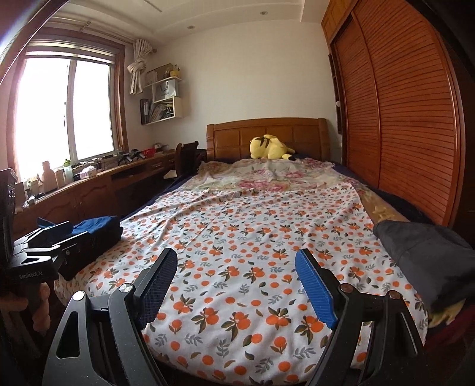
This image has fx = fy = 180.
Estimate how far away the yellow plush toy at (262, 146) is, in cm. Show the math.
Real size ≈ 39.9 cm
Edges: (249, 146), (287, 147)
Size in the image = √((287 − 249)² + (147 − 146)²) = 38 px
Depth = focal length × real size / size in the image = 180 × 39.9 / 38 = 189.0 cm
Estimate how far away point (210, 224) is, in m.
0.74
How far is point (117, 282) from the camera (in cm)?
39.8
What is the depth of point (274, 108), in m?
1.94
